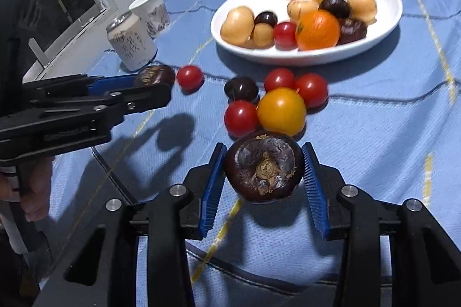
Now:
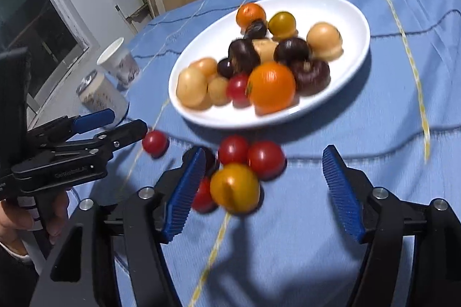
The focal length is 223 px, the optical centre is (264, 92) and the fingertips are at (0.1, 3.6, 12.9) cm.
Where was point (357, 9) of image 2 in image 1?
out of view
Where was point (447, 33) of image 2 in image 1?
out of view
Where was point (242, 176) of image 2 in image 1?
[293, 98]
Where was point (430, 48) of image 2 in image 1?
[450, 29]
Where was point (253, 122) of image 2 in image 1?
[304, 53]
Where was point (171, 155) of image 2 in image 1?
[205, 91]
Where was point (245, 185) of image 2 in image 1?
[295, 107]
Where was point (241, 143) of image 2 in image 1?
[288, 74]
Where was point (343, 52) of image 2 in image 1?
[376, 21]
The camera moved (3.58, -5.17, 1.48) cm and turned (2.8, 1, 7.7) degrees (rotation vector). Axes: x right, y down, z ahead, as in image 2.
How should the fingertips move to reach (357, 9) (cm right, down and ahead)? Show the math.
In image 1: out of view, so can't triangulate
Estimated depth ≈ 24.3 cm
Right of the camera ≈ 11.4 cm
Down from the camera ≈ -10.2 cm
From the fingertips = (right, down, depth) - fingertips = (11.4, -10.2, 24.3) - (0.1, 3.6, 12.9) = (11.3, -13.8, 11.4) cm
Between the fingers? no
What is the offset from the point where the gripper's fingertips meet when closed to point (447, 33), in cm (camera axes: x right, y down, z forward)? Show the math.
In image 1: out of view, so can't triangulate
Estimated depth ≈ 18.5 cm
Right of the camera ≈ 21.1 cm
Down from the camera ≈ -6.8 cm
From the fingertips = (right, down, depth) - fingertips = (21.1, -6.8, 18.5) - (0.1, 3.6, 12.9) = (21.0, -10.4, 5.6) cm
Between the fingers? no
